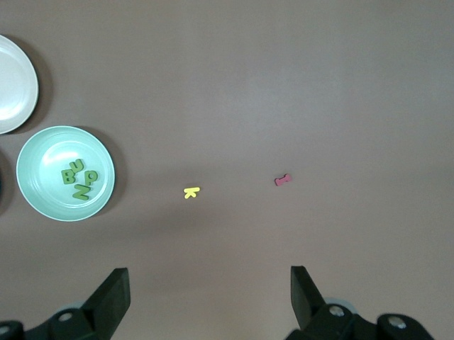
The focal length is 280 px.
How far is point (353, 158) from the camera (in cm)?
59.7
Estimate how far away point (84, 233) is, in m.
0.603
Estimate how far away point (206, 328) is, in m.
0.642
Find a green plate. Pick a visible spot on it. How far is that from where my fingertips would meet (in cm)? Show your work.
Where the fingertips would meet: at (210, 270), depth ~ 16.4 cm
Green plate: at (65, 170), depth ~ 57.7 cm
Forward = object depth - fingertip depth = 57.7 - 16.4 = 41.3 cm
Right of the fingertips ~ -33.4 cm
Down from the fingertips ~ -6.1 cm
Straight-line distance = sqrt(forward**2 + right**2 + down**2) = sqrt(41.3**2 + (-33.4)**2 + (-6.1)**2) = 53.5 cm
